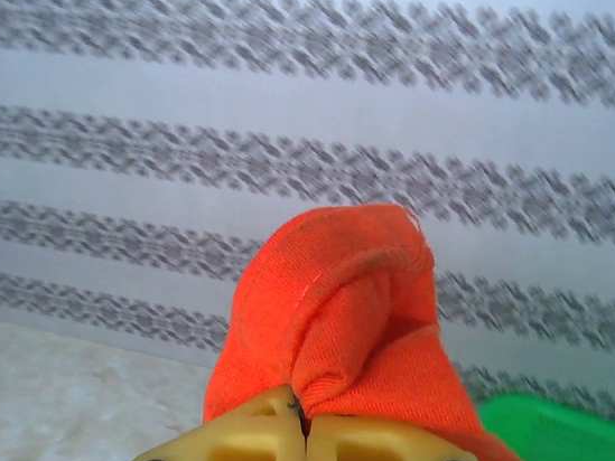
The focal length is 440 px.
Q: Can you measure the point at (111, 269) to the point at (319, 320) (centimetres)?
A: 61.5 cm
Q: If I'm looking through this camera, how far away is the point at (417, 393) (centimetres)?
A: 7.8 cm
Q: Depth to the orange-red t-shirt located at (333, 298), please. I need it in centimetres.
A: 7.8 cm
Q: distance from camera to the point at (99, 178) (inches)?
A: 21.9 in
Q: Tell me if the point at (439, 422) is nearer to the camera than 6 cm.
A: No
